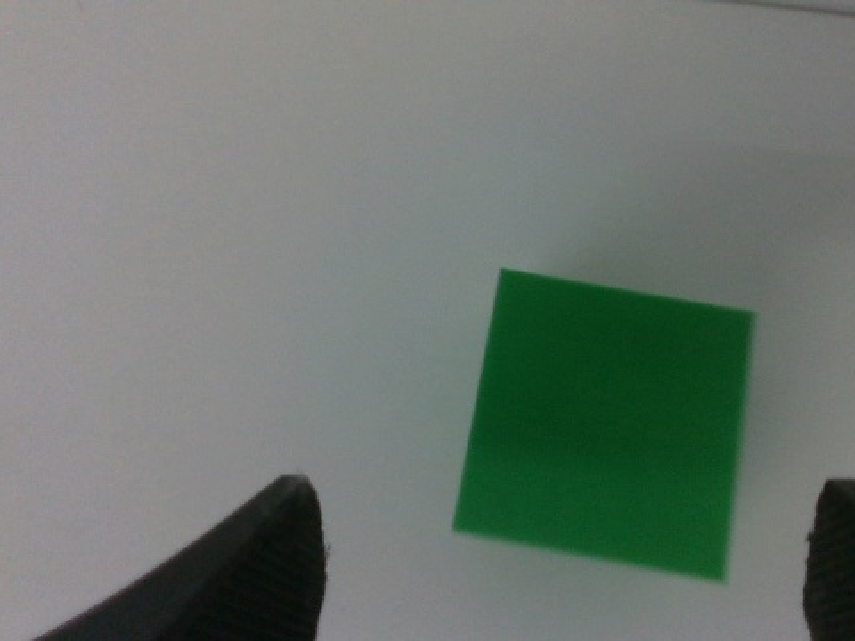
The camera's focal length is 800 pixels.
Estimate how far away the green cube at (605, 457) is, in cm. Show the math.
Actual span ≈ 4.7 cm
Edges: (588, 554), (636, 295)
Apparent span = √((636 - 588)² + (554 - 295)²) = 263 px
Depth = focal length · actual span / apparent span = 800 · 4.7 / 263 = 14.3 cm
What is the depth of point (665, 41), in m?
0.208
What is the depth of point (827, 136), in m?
0.205
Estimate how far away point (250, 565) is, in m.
0.091
